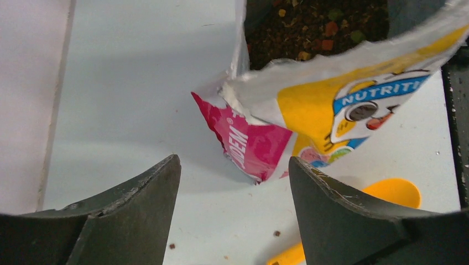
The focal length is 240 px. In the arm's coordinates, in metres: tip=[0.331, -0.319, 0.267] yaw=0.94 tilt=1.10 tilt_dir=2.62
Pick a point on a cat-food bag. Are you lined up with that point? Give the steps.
Cat-food bag: pixel (298, 109)
Going straight down, the gripper lands at: (260, 172)
Gap right in the image ≈ 0.044 m
Gap up in the image ≈ 0.040 m
Image right, in the arm's axes = (cos(yaw), sin(yaw)) = (cos(0.94), sin(0.94)) = (0.590, 0.808)
Image up, in the arm's axes = (-sin(yaw), cos(yaw)) = (-0.808, 0.590)
Move = gap right × image right + gap up × image up = 0.044 × (0.590, 0.808) + 0.040 × (-0.808, 0.590) = (-0.006, 0.059) m
Goal = tip + move = (0.331, -0.319) + (-0.006, 0.059) = (0.325, -0.260) m
Distance to move = √((-0.006)² + 0.059²) = 0.059 m
Lined up (within 0.02 m)? 0.059 ≥ 0.02, so no
